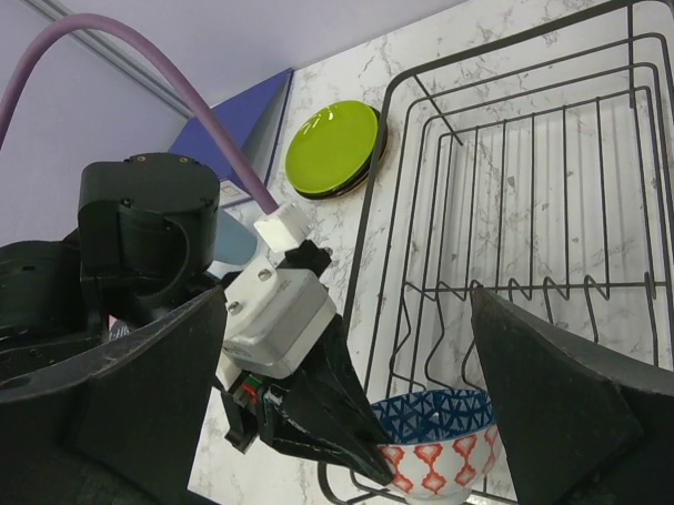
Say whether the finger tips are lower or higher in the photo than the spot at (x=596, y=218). lower
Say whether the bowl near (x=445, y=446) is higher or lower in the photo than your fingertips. lower
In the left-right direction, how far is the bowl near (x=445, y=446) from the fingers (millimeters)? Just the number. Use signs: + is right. 58
